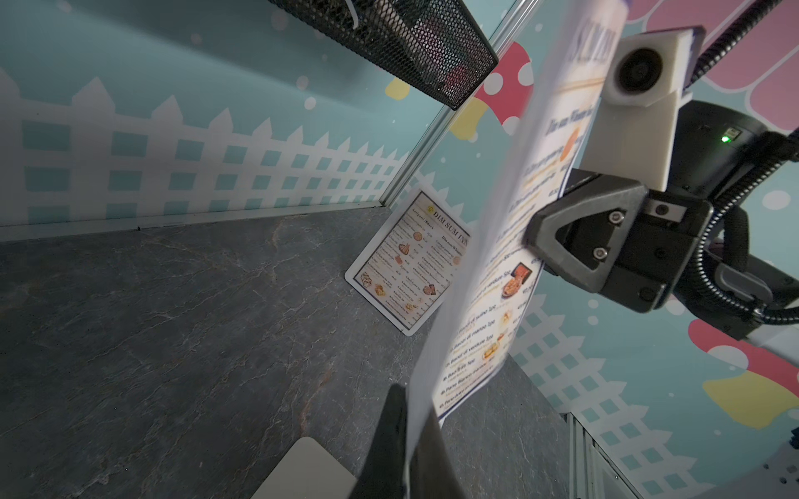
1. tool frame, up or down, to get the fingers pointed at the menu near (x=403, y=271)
Down.
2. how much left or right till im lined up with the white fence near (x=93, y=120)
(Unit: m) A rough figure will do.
0.32 metres to the left.
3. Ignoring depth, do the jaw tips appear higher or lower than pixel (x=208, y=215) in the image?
Lower.
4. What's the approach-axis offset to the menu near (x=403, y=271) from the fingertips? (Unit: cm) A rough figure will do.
Around 36 centimetres.
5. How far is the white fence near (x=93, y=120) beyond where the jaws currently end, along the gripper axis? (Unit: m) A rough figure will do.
Around 0.24 metres.
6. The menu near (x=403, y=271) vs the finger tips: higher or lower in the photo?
Higher.
